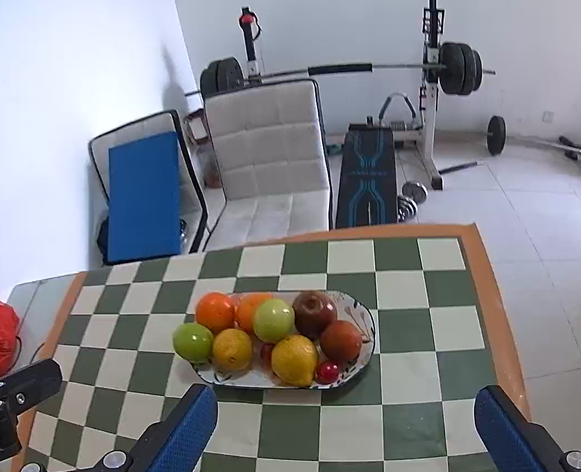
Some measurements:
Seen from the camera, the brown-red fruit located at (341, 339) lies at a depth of 41.5 centimetres.
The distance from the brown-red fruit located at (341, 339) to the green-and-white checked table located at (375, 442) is 14.2 centimetres.
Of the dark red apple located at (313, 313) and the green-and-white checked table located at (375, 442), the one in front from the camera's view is the green-and-white checked table.
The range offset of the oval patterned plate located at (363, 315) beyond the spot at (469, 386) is 9.3 centimetres.
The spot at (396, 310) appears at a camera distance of 49.5 centimetres.
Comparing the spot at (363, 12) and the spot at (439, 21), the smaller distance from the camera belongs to the spot at (439, 21).
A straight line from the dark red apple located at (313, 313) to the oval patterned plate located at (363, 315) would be 7.8 centimetres long.
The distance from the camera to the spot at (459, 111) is 214.1 centimetres.
